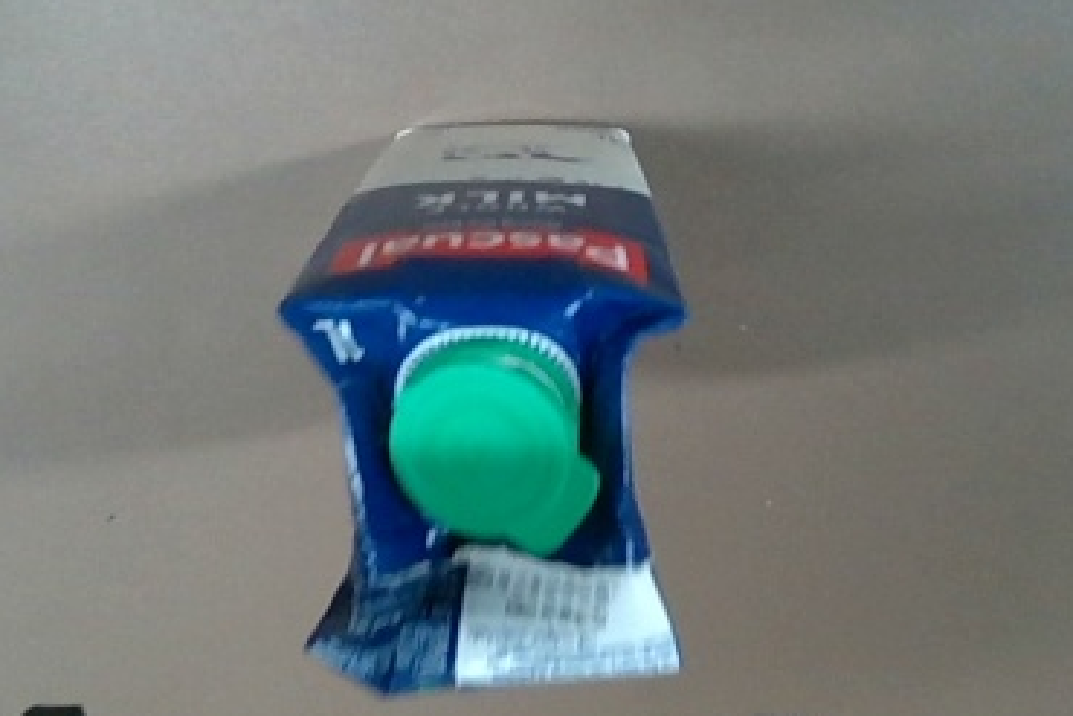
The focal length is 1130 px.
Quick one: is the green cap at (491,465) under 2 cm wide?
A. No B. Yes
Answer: A
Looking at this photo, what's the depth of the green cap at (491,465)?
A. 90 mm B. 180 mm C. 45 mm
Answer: B
